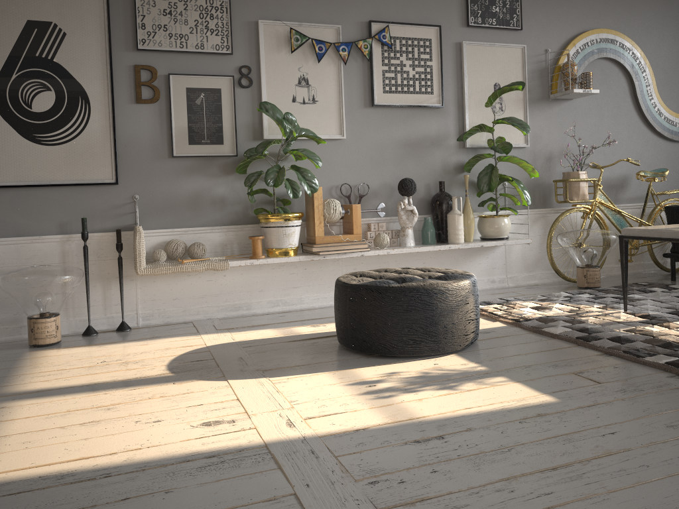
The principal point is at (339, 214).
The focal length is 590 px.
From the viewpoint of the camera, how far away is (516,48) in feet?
15.1

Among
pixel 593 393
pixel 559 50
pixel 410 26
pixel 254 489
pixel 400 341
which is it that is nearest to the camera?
pixel 254 489

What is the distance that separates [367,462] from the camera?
1.65m

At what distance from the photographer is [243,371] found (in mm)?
2577

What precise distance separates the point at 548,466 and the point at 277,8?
330 cm

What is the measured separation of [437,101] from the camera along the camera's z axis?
436cm

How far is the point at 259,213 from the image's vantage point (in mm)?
3933

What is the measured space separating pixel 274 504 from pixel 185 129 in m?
2.74

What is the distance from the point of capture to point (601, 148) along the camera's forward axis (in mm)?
4934

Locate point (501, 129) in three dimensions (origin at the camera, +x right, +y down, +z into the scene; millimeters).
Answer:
(1260, -660, 4560)

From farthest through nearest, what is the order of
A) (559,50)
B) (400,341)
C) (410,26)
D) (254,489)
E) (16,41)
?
(559,50), (410,26), (16,41), (400,341), (254,489)

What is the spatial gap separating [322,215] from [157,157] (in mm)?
1106

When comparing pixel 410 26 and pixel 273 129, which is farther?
pixel 410 26

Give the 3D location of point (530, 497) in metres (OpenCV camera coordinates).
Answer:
(0.46, 0.69, 1.42)

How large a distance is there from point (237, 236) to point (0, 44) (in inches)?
69.8

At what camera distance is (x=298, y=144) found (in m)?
4.02

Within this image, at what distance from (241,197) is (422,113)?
1.49 metres

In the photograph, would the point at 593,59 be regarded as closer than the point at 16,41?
No

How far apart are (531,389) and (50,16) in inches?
129

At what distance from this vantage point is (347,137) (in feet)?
13.6

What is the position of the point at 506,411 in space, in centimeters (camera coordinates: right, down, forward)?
(57, 67, 199)

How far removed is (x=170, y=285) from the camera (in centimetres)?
374

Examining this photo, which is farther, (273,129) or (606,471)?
(273,129)
